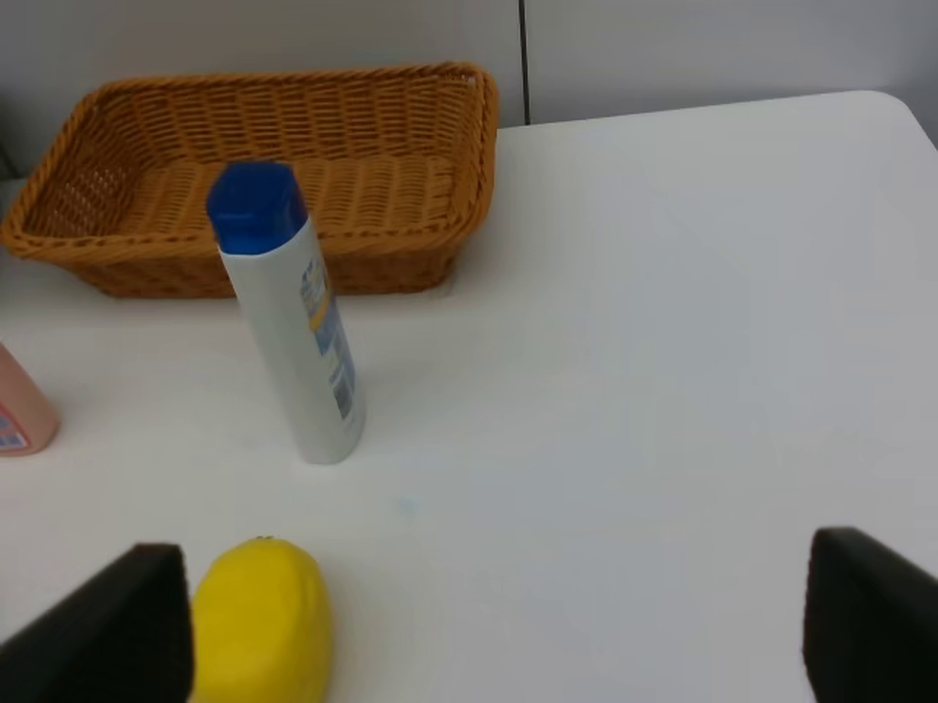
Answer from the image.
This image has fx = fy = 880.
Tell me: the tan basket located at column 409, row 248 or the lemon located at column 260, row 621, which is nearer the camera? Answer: The lemon
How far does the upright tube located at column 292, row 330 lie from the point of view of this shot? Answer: 15.6 inches
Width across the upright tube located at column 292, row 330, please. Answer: 1.6 inches
